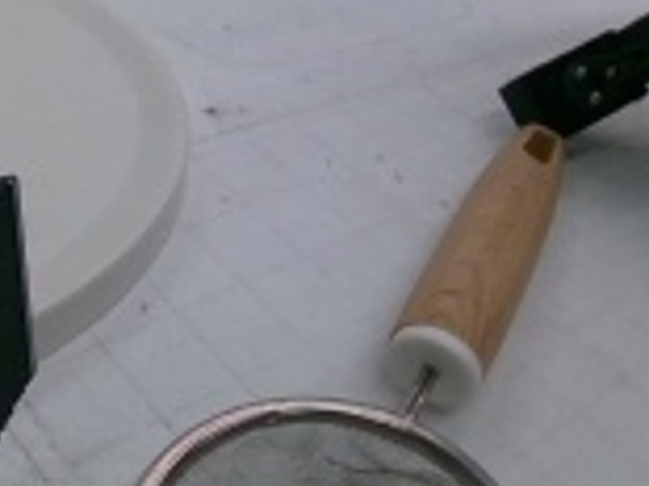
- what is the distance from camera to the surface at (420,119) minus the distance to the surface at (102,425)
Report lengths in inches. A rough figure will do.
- Approx. 5 inches.
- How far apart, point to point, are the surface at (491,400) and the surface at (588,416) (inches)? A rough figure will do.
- Approx. 1 inch.
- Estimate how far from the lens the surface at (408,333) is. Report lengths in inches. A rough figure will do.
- Approx. 8 inches.
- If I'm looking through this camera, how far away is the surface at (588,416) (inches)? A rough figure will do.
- Approx. 8 inches.
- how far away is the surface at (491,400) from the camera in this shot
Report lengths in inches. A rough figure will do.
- Approx. 8 inches.
